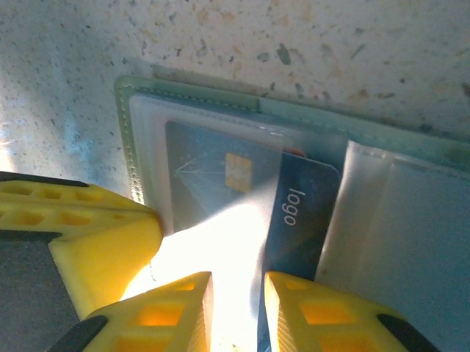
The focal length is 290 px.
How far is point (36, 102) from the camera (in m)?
0.174
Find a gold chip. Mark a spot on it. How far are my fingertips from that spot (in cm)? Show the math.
Where the fingertips would meet: at (240, 285), depth ≈ 9.3 cm
Gold chip: at (239, 172), depth ≈ 8.4 cm
Forward = object depth − fingertip depth = 8.4 − 9.3 = -0.9 cm
Right of the fingertips ≈ -0.1 cm
Down from the fingertips ≈ -3.6 cm
Total distance = √(forward² + right² + down²) = √((-0.9)² + (-0.1)² + (-3.6)²) = 3.7 cm
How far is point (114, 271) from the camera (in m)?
0.094
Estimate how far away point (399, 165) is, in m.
0.060
